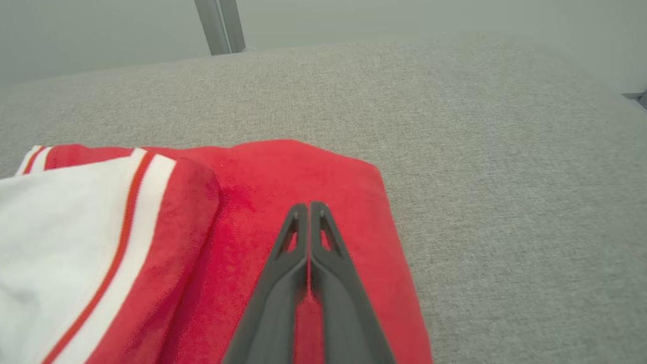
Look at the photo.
The image puts point x=244, y=112 at a depth of 25.1 centimeters.
Judging by eye, point x=418, y=43 is 35.2 centimeters from the camera.
Point x=568, y=301 appears at a camera distance of 15.3 centimeters.
distance from point x=597, y=322 to point x=418, y=43 is roughly 30.0 centimeters
Along the camera's viewing axis, point x=597, y=322 is 14.7 centimeters out.
The distance between the lens and point x=14, y=138 is 23.4 centimeters.
The estimated depth of point x=504, y=117 from the camera is 24.9 centimeters.
From the viewpoint of this photo, point x=575, y=14 is 64.2 centimeters away.
